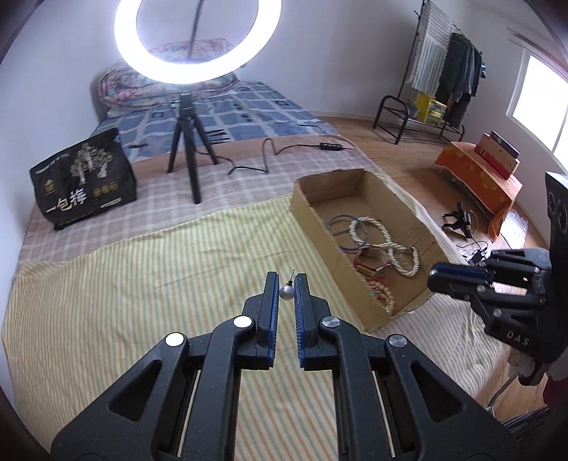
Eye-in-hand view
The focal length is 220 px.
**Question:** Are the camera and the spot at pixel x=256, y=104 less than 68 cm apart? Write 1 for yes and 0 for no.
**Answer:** 0

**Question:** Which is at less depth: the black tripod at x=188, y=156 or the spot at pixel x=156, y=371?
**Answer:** The spot at pixel x=156, y=371.

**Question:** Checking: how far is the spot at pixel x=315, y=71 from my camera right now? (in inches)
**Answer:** 57.5 in.

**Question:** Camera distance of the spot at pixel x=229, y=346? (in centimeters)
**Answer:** 6.5 cm.

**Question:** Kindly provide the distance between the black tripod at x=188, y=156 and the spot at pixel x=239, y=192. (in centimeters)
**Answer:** 11.9 cm.

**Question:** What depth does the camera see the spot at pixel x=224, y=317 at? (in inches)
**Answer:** 9.6 in.

